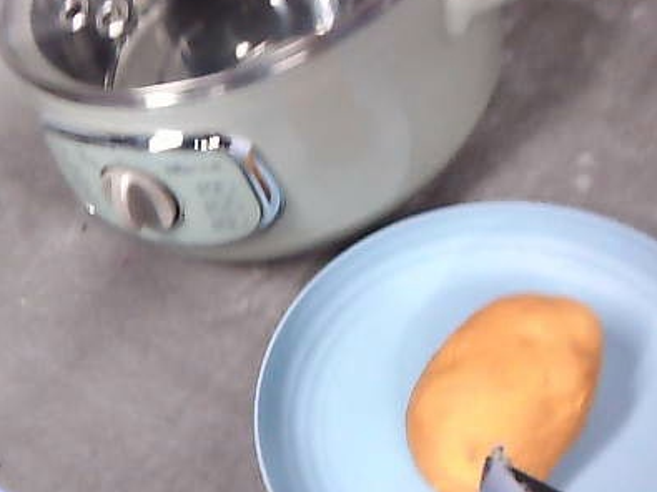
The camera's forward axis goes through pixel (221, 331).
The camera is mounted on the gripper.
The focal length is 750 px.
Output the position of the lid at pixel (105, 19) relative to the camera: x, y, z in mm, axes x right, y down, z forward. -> (-64, -173, 415)
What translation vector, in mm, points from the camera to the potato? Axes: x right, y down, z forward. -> (105, 19, 275)
